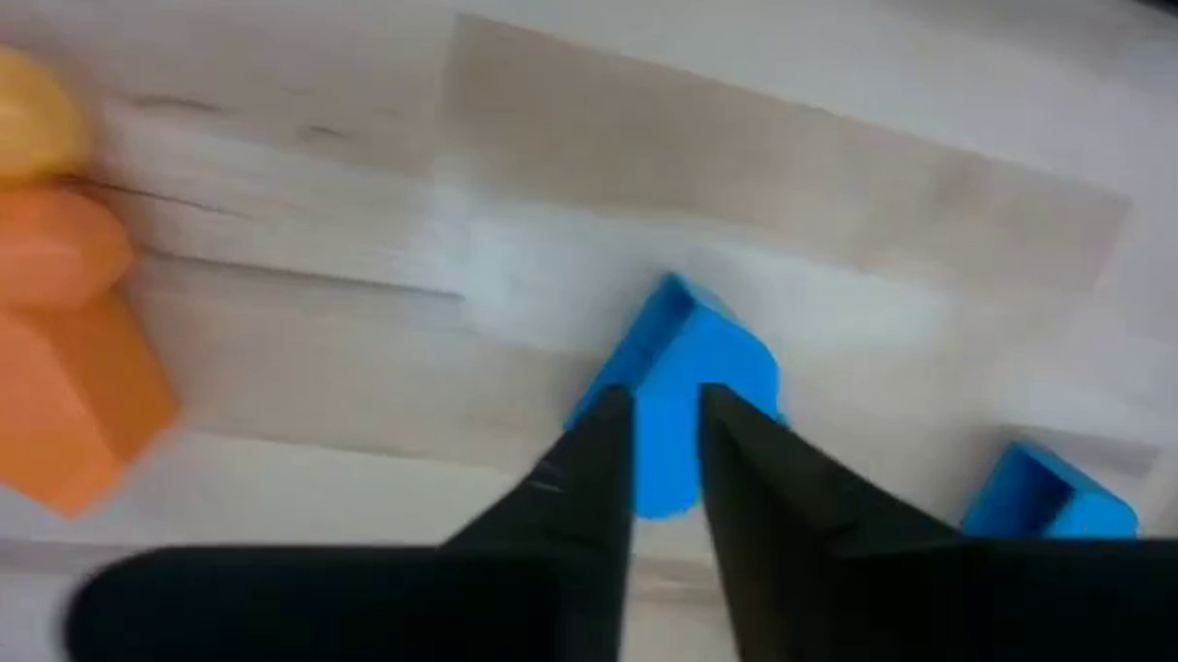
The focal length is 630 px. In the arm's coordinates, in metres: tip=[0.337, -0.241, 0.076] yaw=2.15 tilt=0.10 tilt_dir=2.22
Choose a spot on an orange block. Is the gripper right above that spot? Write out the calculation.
Orange block: at (70, 352)
Going straight down, the gripper lands at: (625, 271)
Offset right in the picture ≈ -0.133 m
Offset up in the picture ≈ -0.005 m
Picture right, in the arm's axes = (cos(yaw), sin(yaw)) = (cos(2.15), sin(2.15)) = (-0.547, 0.837)
Picture up, in the arm's axes = (-sin(yaw), cos(yaw)) = (-0.837, -0.547)
Move = offset right * picture right + offset up * picture up = -0.133 * (-0.547, 0.837) + (-0.005) * (-0.837, -0.547) = (0.077, -0.109) m
Target = tip + move = (0.337, -0.241) + (0.077, -0.109) = (0.414, -0.350) m
Length of the move = sqrt(0.077^2 + (-0.109)^2) = 0.133 m
Lined up (within 0.02 m)? 0.133 >= 0.02, so no
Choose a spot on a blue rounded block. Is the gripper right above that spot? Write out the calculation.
Blue rounded block: at (678, 342)
Going straight down, the gripper lands at: (625, 271)
Offset right in the picture ≈ 0.010 m
Offset up in the picture ≈ -0.010 m
Picture right, in the arm's axes = (cos(yaw), sin(yaw)) = (cos(2.15), sin(2.15)) = (-0.547, 0.837)
Picture up, in the arm's axes = (-sin(yaw), cos(yaw)) = (-0.837, -0.547)
Move = offset right * picture right + offset up * picture up = 0.010 * (-0.547, 0.837) + (-0.010) * (-0.837, -0.547) = (0.003, 0.014) m
Target = tip + move = (0.337, -0.241) + (0.003, 0.014) = (0.340, -0.227) m
Length of the move = sqrt(0.003^2 + 0.014^2) = 0.014 m
Lined up (within 0.02 m)? 0.014 < 0.02, so yes
